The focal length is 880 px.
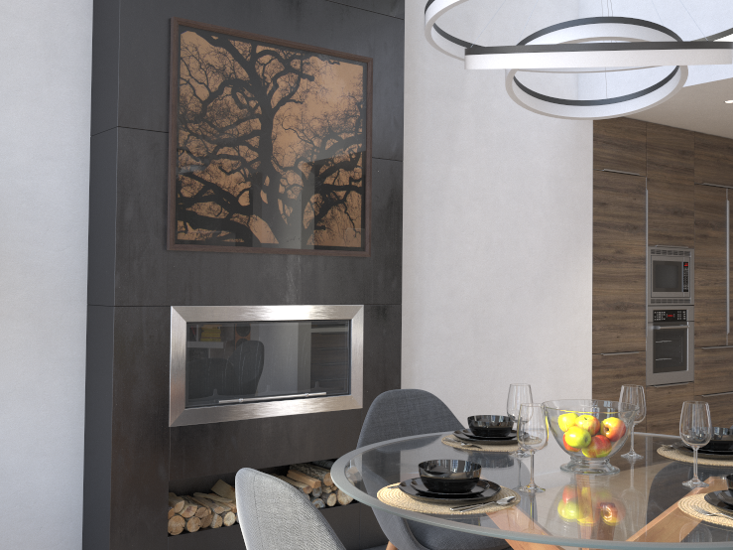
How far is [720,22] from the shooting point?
498 centimetres

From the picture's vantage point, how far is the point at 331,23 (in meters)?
4.25

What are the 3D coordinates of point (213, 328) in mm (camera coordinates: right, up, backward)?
(-669, -232, -3889)

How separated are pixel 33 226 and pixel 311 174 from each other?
4.09 feet

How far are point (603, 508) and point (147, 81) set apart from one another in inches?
102

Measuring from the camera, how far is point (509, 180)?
542 centimetres

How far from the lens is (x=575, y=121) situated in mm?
5795

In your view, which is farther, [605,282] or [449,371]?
[605,282]

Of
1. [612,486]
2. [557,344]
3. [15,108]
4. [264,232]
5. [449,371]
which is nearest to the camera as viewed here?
[612,486]

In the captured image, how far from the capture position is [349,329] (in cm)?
433

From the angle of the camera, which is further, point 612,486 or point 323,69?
point 323,69

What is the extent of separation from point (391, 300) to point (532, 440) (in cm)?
226

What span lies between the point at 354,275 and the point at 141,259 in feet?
3.57

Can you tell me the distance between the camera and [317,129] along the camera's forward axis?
4.18 metres

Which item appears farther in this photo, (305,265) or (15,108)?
(305,265)

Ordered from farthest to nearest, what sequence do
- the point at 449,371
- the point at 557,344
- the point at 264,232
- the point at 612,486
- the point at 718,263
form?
1. the point at 718,263
2. the point at 557,344
3. the point at 449,371
4. the point at 264,232
5. the point at 612,486

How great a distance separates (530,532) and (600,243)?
4.31m

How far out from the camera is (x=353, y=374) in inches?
170

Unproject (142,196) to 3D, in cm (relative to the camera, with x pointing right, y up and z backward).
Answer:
(-93, 33, -368)

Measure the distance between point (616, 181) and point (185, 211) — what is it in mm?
3403

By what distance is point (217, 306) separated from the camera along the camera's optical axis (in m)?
3.88

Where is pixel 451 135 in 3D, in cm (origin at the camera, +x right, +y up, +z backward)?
(50, 82, -514)

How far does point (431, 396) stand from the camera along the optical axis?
11.5 feet
